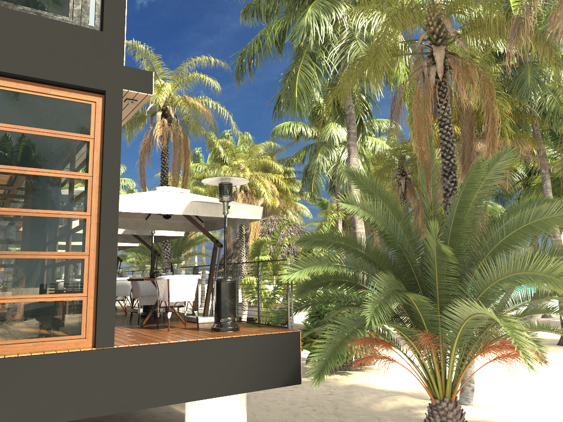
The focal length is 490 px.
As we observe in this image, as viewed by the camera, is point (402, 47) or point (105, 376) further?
point (402, 47)

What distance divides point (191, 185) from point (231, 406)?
135ft

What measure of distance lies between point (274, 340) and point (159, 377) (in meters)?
1.59

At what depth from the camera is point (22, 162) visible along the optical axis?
5.23m

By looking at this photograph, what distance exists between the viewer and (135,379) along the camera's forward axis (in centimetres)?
546

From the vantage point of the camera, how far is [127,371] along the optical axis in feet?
17.8

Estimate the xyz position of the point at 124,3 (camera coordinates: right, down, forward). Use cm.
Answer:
(-194, -244, 601)

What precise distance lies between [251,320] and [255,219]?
20.8 meters

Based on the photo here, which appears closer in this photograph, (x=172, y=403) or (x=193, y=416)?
(x=172, y=403)

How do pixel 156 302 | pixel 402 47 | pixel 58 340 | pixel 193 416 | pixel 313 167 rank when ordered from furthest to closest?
pixel 313 167
pixel 402 47
pixel 156 302
pixel 193 416
pixel 58 340

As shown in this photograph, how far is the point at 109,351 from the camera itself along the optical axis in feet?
17.6

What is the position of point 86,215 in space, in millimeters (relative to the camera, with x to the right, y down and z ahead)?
(-2203, 151, 5495)

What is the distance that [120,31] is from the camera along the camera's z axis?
5.93 meters

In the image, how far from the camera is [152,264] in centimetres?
970

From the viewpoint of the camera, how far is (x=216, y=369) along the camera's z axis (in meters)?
5.99

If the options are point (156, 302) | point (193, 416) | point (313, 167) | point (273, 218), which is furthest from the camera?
point (313, 167)

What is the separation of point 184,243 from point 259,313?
15.3 metres

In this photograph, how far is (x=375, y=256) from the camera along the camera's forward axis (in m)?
8.15

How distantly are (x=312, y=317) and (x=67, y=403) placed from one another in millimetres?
9251

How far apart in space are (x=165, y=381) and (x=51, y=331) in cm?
138

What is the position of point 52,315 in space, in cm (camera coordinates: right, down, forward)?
(-243, 121, 518)

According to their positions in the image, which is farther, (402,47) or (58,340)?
(402,47)

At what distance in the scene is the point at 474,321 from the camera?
23.4 feet
